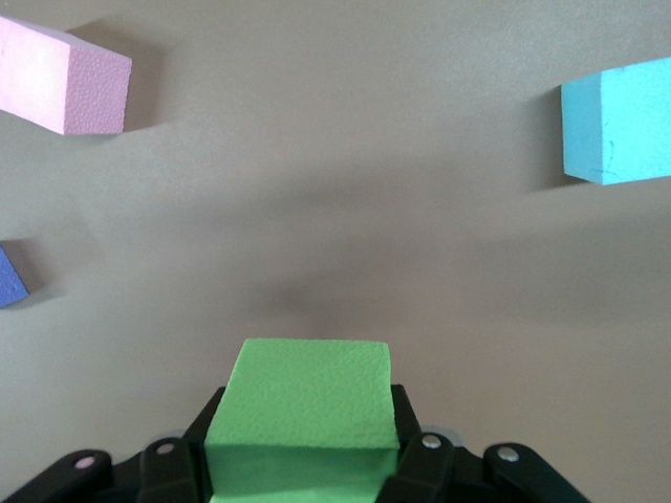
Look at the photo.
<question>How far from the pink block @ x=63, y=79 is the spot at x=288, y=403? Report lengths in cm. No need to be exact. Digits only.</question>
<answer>28</answer>
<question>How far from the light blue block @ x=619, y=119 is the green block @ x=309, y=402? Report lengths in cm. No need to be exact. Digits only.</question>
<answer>21</answer>
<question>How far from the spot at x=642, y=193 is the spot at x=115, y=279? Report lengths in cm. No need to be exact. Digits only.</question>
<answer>44</answer>
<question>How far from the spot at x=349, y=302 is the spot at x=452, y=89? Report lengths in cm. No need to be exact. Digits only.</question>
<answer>18</answer>
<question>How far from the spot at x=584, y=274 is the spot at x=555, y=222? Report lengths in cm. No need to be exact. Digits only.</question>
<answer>4</answer>
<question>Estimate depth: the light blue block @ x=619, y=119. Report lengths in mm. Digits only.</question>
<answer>207</answer>
